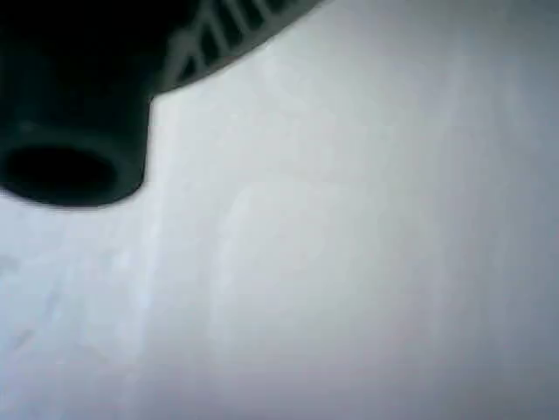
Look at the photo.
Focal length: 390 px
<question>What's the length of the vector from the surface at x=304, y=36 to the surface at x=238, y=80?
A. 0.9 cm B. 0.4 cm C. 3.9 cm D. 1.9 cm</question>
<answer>C</answer>
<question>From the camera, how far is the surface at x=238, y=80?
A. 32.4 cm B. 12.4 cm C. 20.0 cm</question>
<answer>C</answer>
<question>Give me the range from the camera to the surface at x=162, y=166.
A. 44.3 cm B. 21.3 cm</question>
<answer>B</answer>
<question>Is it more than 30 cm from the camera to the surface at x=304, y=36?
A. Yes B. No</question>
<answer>B</answer>
